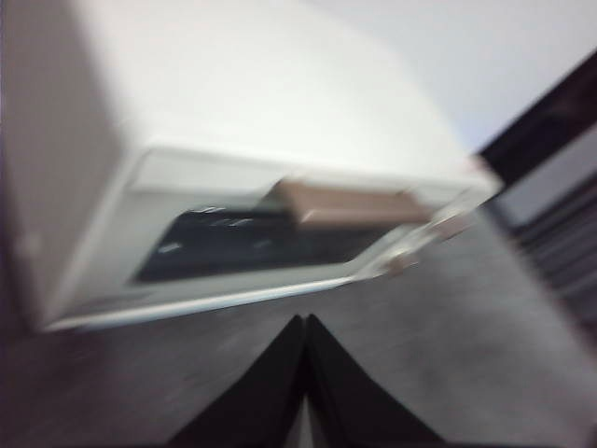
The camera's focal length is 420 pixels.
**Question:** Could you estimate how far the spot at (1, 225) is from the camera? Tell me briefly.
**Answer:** Estimated at 313 millimetres.

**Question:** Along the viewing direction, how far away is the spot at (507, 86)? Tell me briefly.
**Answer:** The spot at (507, 86) sits about 1250 millimetres away.

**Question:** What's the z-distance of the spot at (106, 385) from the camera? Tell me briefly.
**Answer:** About 293 millimetres.

